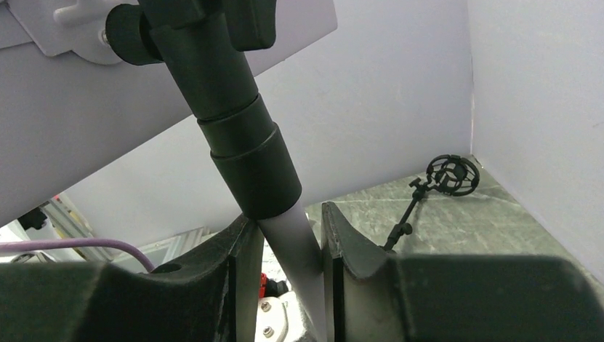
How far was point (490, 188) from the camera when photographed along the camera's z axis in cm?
64.1

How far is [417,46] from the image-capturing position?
62.9 centimetres

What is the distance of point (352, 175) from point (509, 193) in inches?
13.14

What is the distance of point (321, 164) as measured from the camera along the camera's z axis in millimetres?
763

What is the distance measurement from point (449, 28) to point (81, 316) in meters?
0.72

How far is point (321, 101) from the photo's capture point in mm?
680

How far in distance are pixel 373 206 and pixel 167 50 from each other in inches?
26.28

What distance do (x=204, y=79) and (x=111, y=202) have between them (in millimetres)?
861

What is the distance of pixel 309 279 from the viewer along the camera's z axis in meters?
0.13

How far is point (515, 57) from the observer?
0.50 metres

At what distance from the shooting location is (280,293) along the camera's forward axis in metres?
0.20

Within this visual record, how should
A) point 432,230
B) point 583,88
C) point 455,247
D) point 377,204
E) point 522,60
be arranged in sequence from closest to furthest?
point 583,88, point 522,60, point 455,247, point 432,230, point 377,204

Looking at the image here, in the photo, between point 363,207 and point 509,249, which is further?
point 363,207

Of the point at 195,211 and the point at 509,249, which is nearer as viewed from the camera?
the point at 509,249

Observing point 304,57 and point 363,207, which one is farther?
point 363,207

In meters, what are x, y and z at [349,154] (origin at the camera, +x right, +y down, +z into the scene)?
(0.115, -0.039, 0.752)

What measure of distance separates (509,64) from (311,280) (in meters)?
0.57

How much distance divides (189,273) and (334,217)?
6.4 cm

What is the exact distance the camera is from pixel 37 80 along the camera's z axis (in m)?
0.09

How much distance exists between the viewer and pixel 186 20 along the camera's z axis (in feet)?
0.25

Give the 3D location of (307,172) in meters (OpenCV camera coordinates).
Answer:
(0.013, 0.003, 0.771)

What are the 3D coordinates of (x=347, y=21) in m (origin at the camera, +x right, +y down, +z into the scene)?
(0.088, -0.286, 0.599)

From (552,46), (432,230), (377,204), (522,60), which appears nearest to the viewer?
(552,46)
